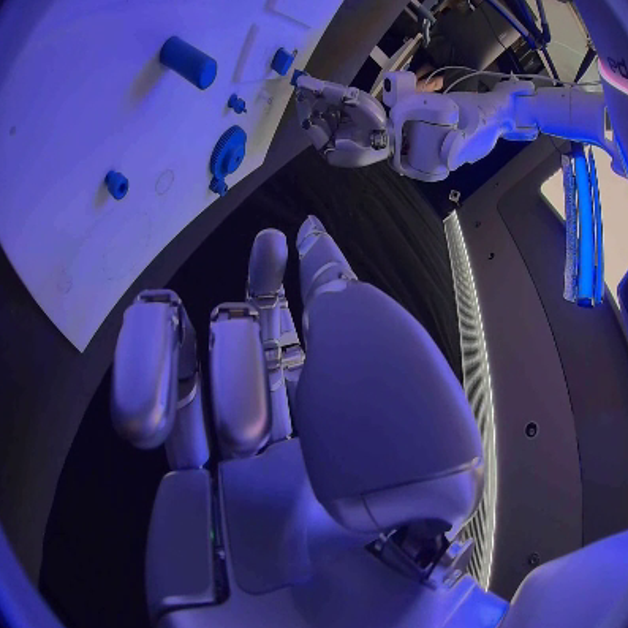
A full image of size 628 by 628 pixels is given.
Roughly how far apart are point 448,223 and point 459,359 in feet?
6.036

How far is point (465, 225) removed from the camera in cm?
228.5

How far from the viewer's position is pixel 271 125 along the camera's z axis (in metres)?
0.311

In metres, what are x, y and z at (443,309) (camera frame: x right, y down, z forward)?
(1.147, -0.030, 1.666)

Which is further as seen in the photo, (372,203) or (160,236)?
(372,203)

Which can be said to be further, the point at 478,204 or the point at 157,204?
the point at 478,204

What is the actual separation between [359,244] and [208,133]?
1.036 meters

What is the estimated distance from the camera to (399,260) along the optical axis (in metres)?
1.383

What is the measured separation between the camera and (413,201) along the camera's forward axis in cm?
203.5

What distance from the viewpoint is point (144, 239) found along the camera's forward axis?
18.1 cm

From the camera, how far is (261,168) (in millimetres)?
435

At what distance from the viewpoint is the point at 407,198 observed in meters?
1.924

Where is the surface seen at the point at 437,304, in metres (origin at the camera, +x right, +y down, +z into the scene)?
(1.037, -0.061, 1.601)

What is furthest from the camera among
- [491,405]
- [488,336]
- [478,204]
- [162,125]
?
[478,204]

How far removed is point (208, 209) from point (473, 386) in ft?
6.561

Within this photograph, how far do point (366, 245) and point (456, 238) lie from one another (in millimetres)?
2047

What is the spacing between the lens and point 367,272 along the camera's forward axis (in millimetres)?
1106

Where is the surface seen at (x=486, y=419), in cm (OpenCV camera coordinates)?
(132.0, 66.9, 123.0)

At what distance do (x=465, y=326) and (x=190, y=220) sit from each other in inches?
88.69

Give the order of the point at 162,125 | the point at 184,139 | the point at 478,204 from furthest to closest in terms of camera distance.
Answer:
the point at 478,204 > the point at 184,139 > the point at 162,125

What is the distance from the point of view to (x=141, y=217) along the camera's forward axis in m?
0.159

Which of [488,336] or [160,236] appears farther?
[488,336]

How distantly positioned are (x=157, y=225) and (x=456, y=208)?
346.9 cm
